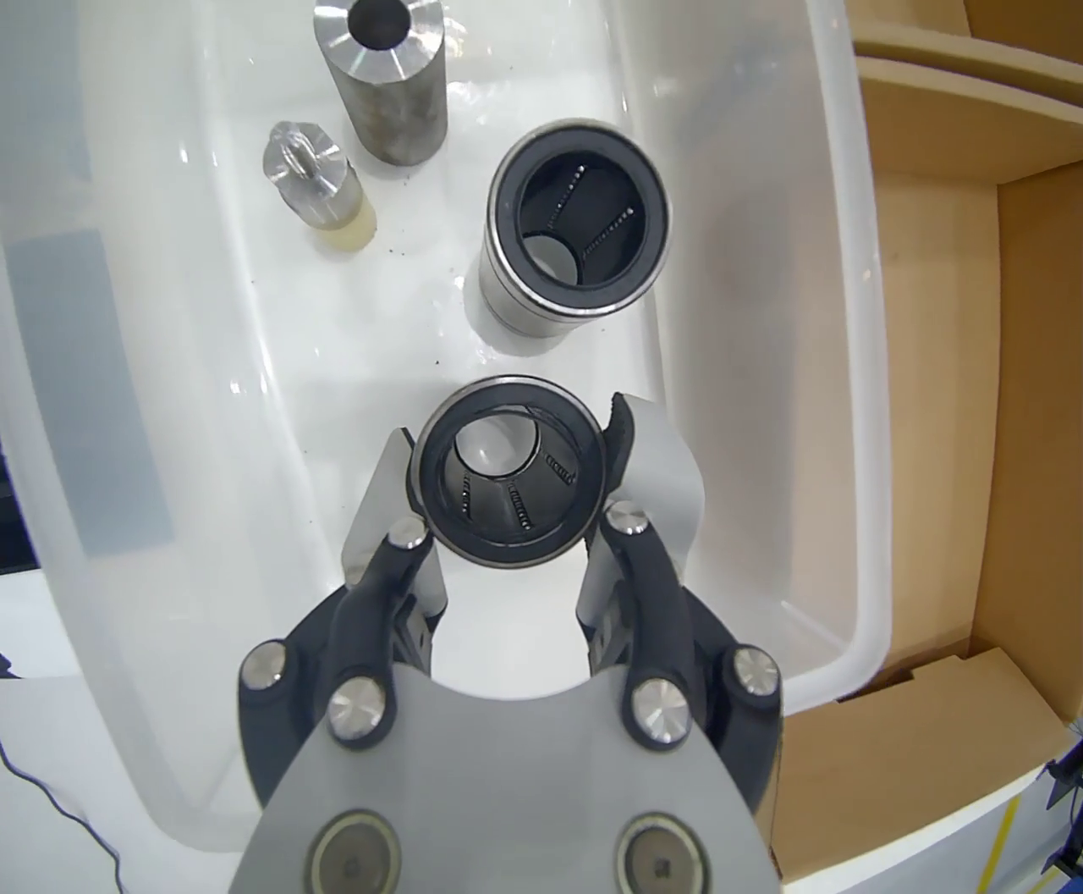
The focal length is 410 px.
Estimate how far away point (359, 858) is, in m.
0.04
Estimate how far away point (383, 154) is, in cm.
15.5
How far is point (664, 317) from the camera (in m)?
0.18
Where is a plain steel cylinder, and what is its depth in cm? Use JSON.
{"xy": [382, 51], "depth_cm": 11.4}
